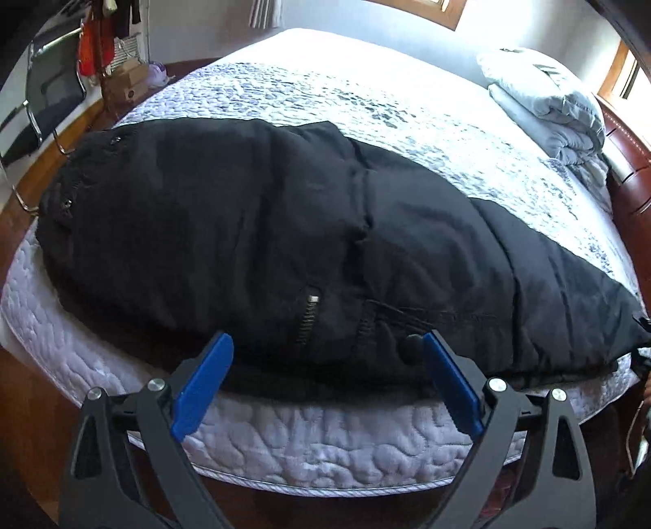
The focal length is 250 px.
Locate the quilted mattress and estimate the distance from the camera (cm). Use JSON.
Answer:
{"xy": [285, 444], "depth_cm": 13.1}

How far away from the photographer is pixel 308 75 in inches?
18.85

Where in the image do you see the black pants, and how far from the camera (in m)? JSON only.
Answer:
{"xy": [252, 228], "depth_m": 0.134}

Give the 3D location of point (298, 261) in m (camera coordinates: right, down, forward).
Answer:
(-0.015, -0.003, 0.134)

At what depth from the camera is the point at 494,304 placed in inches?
5.88

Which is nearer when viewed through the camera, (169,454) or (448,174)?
(169,454)

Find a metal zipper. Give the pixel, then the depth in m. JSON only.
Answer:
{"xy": [307, 320], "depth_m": 0.130}

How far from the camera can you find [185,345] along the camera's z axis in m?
0.14

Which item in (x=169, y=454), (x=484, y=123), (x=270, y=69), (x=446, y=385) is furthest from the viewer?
(x=484, y=123)

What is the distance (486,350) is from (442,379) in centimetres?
9.2

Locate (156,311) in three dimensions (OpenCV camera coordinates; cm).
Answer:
(-10.1, 2.5, 12.1)

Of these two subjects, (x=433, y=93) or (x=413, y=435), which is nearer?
(x=413, y=435)

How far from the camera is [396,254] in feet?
0.45

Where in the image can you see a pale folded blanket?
(545, 102)

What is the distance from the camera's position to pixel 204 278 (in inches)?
4.92

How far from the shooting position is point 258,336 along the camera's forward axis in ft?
0.43

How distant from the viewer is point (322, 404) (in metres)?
0.15

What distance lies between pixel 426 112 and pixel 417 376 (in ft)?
2.01

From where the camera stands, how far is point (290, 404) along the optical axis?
144 mm

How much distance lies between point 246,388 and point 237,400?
0.43 inches

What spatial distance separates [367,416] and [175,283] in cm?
14.8
